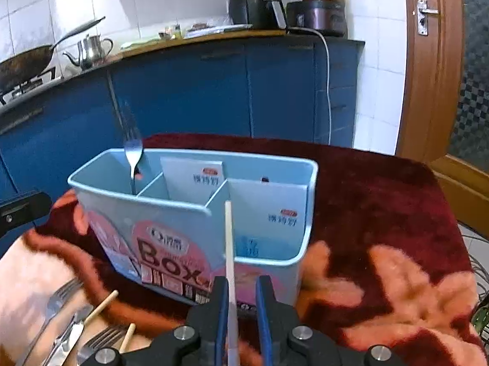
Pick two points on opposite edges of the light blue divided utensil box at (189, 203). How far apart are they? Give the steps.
Actual size: about 11.9 cm
Endpoints: (181, 299), (195, 150)
Size in the image = sqrt((195 - 181)^2 + (299 - 150)^2) = 150 px
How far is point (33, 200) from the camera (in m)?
0.144
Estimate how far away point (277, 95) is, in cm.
94.4
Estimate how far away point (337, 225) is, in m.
0.260
